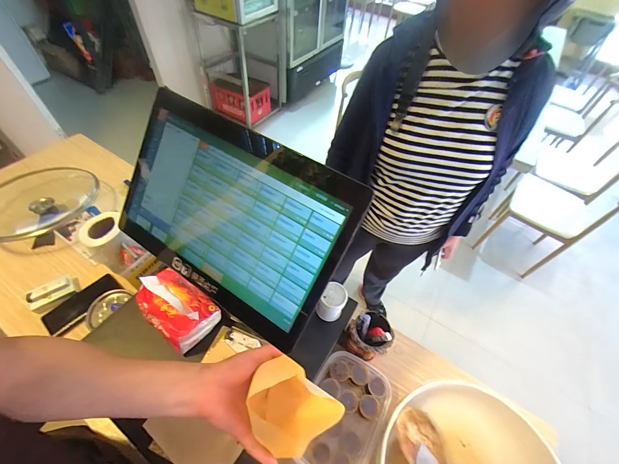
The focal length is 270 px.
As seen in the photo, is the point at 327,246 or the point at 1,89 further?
the point at 1,89

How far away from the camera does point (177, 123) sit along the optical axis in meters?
0.373

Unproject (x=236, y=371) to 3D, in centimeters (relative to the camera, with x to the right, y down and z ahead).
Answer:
(-10.3, 19.5, 38.3)

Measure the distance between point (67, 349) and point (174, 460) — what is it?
0.235 m

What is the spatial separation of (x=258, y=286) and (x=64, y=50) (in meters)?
2.538

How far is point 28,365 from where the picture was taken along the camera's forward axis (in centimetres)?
30.3

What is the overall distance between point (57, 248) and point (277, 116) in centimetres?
197.3

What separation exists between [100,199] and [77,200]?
0.062m

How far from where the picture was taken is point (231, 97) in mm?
1958

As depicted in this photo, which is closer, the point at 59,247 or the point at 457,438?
the point at 457,438

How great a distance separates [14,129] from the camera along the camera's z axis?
1.302m

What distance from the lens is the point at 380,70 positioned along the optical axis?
0.591 m

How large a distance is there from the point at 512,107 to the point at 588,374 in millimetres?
1548

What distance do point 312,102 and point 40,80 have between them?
6.489 ft

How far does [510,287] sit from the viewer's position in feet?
5.165

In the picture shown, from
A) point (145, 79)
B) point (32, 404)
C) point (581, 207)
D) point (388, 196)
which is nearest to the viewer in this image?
point (32, 404)

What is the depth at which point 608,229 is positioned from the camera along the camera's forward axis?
1.942 m

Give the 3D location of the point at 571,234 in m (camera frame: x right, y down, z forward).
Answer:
(1.268, 0.013, 1.330)

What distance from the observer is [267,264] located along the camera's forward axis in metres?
0.347

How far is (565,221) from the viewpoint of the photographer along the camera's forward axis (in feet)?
4.466

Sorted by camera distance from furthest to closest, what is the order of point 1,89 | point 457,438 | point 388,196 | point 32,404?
point 1,89 → point 388,196 → point 457,438 → point 32,404

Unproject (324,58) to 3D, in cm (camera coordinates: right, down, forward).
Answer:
(12.2, -137.3, 217.4)

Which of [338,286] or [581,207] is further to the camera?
[581,207]
